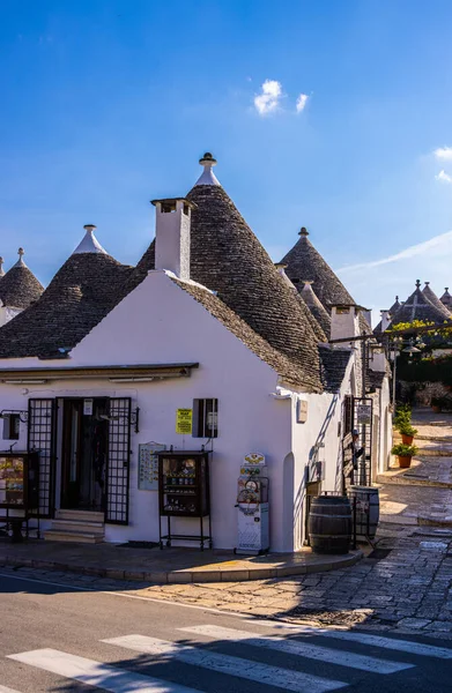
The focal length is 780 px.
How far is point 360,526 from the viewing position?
46.6 feet

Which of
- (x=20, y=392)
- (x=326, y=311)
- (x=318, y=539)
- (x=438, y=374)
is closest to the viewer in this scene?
(x=318, y=539)

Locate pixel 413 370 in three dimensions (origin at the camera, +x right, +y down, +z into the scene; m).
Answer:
(12.17, 1.54, 50.62)

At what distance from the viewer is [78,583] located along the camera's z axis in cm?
1142

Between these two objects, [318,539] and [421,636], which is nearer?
[421,636]

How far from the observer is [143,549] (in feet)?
45.8

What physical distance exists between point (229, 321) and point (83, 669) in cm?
927

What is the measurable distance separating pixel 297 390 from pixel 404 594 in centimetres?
531

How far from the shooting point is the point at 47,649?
696cm

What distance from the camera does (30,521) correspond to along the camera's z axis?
15.9 m

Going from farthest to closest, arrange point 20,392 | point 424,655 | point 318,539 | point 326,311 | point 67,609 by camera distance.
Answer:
1. point 326,311
2. point 20,392
3. point 318,539
4. point 67,609
5. point 424,655

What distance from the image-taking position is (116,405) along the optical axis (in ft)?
49.4

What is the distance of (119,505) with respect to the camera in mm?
14766

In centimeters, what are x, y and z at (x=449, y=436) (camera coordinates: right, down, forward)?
(1055, 424, 3684)

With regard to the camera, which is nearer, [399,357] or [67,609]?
[67,609]

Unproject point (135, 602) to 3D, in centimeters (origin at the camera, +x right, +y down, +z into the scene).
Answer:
(-116, 328, 998)

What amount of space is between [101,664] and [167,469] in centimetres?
745

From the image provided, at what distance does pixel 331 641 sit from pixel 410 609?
89.1 inches

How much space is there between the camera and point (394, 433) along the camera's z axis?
38531mm

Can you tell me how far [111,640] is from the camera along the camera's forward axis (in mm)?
7445

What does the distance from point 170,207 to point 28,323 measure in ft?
18.5

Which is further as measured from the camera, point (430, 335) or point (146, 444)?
point (430, 335)

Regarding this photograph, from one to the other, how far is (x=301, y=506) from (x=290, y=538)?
2.71 ft
